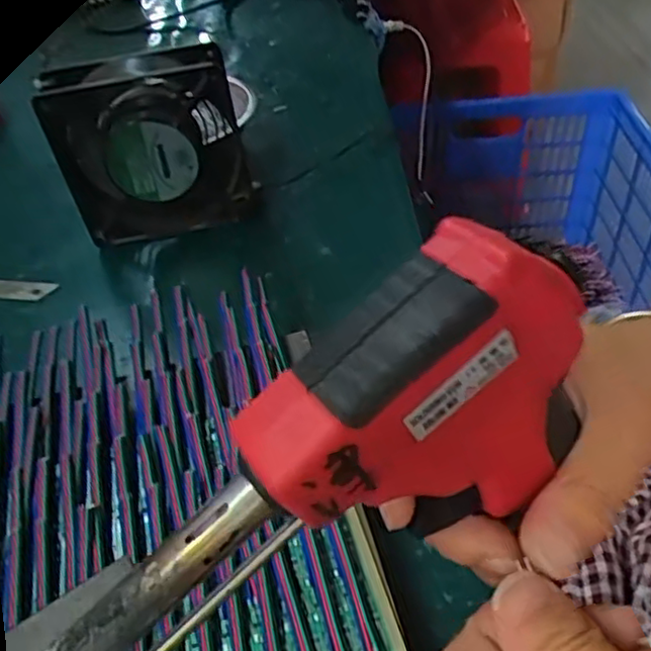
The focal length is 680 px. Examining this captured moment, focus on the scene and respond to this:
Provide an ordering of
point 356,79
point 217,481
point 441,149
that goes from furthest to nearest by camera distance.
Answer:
1. point 441,149
2. point 356,79
3. point 217,481

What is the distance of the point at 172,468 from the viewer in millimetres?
304

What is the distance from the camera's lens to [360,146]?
539mm

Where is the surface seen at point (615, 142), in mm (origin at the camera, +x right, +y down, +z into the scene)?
(507, -321, 1184)

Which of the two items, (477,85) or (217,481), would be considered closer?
(217,481)

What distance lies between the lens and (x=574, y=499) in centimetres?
19.3

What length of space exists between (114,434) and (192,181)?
209mm

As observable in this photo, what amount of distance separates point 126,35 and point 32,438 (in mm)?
549

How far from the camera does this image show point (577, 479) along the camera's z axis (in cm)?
19.6

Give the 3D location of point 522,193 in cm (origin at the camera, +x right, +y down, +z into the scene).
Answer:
(38.3, -25.7, 131.7)

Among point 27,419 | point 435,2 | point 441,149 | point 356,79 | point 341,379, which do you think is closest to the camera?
point 341,379

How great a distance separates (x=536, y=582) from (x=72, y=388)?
254 millimetres

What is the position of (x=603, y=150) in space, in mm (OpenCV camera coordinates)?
(496, -312, 1204)

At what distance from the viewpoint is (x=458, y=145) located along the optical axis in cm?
122.9

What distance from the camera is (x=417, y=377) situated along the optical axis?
0.151 meters

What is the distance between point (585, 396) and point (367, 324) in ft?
0.281

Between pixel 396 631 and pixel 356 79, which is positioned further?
pixel 356 79

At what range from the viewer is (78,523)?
0.290 metres

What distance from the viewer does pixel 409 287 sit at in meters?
0.159

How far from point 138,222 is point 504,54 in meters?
1.135

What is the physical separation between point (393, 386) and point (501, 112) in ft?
3.768

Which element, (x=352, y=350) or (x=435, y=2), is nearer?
(x=352, y=350)

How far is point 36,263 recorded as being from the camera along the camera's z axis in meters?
0.485
